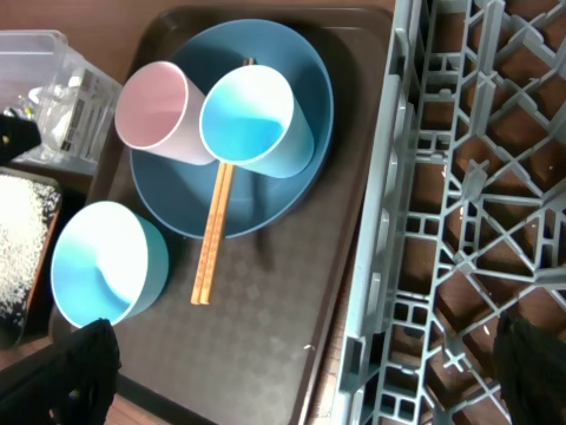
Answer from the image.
Quick one: lateral offset from the jaws to the grey rack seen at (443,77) (inches)? Round it. Reply in plain English.
Roughly 5 in right for the grey rack.
From where the fingers are now, what move reaches the brown serving tray seen at (223,355)? Give all three directions. Use inches. Round it. Reply in plain English.
Looks like 3 in left, 8 in down and 7 in forward.
Quick one: is the light blue cup seen at (110,259) leftward of the tool tip? (yes/no)
Yes.
how far do the fingers have to go forward to get to the grey rack
Use inches. Round it. Reply in plain English.
Estimated 10 in.
remaining end effector advance to the light blue cup seen at (110,259) (inches)? Round it. Reply in plain English.
It's 11 in.
